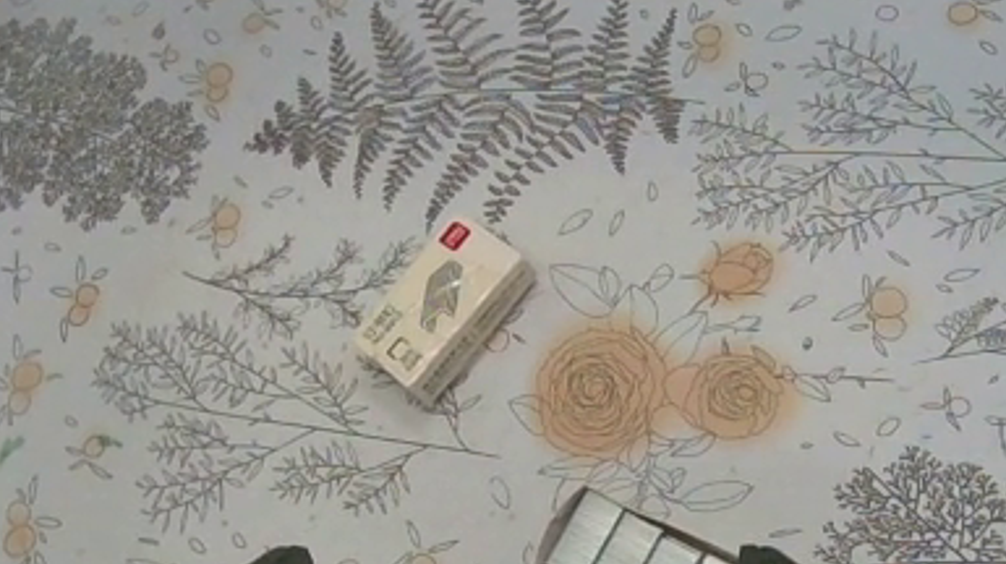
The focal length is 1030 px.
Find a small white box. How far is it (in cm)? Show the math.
Position in the image: (463, 283)
Opposite edges: (390, 375), (499, 241)
Size in the image = √((499 − 390)² + (375 − 241)²) = 173 px
Actual size ≈ 5.3 cm
Depth = focal length × actual size ÷ size in the image = 1030 × 5.3 ÷ 173 = 31.6 cm
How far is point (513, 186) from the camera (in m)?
0.339
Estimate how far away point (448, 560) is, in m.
0.315
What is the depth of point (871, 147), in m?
0.311
